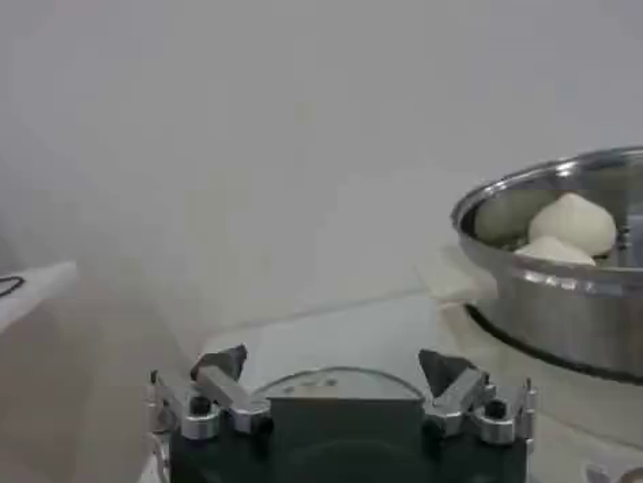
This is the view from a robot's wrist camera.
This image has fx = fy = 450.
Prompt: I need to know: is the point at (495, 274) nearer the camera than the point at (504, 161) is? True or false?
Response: true

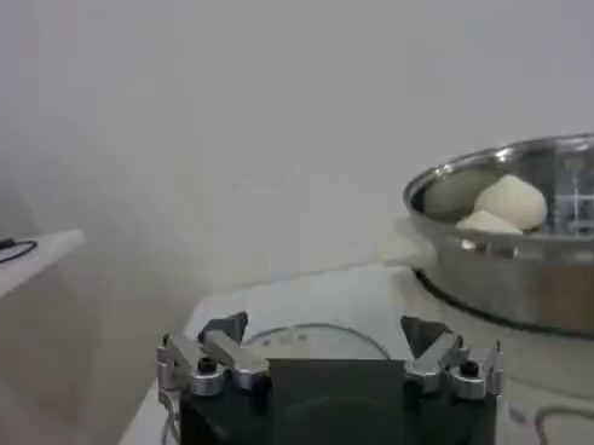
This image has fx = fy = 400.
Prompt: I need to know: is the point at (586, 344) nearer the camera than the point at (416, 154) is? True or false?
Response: true

